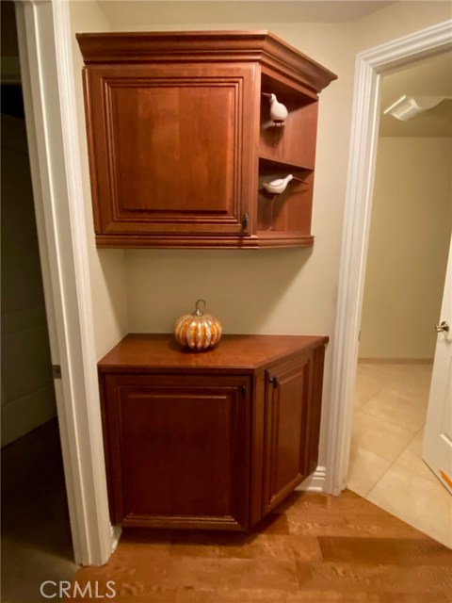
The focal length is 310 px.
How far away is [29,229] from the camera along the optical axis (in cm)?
212

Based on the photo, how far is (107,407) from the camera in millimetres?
1293

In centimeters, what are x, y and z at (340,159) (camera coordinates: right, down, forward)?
(52, -65, 143)

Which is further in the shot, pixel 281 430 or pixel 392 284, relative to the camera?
pixel 392 284

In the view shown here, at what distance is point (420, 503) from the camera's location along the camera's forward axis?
66.9 inches

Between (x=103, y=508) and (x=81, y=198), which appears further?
(x=103, y=508)

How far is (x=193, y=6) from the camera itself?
49.0 inches

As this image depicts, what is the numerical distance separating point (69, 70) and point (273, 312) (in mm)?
1243

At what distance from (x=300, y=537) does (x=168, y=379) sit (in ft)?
3.40

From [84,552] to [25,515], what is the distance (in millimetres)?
496

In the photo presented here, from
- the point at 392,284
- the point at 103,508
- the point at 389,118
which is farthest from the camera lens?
the point at 392,284

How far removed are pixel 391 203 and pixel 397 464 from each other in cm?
240

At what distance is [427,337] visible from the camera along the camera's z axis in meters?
3.39

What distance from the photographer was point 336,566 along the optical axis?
53.6 inches

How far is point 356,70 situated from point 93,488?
208cm

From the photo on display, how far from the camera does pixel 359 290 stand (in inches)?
59.9

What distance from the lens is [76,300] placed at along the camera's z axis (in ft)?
3.62

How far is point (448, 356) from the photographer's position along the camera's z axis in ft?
5.89

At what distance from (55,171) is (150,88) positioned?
474 mm

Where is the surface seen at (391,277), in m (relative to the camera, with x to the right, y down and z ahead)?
(1.74, -0.25, 3.27)

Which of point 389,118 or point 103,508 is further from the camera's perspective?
point 389,118

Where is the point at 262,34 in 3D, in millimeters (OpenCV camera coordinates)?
(125, -923, 1076)

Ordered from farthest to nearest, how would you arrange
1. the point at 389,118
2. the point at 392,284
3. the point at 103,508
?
1. the point at 392,284
2. the point at 389,118
3. the point at 103,508
